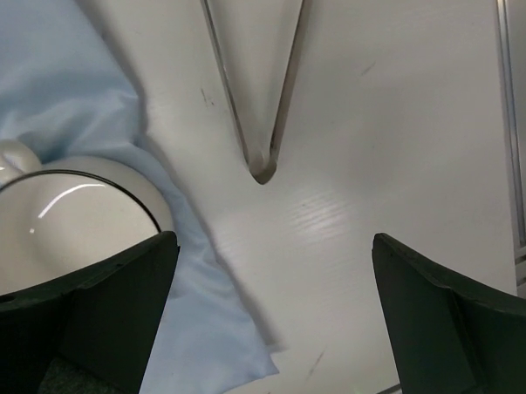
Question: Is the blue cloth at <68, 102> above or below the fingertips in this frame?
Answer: Above.

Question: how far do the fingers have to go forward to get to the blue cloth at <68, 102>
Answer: 9.7 cm.

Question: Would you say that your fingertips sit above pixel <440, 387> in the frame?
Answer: Yes.

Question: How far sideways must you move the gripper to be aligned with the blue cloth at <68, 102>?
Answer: Left 13.0 cm.

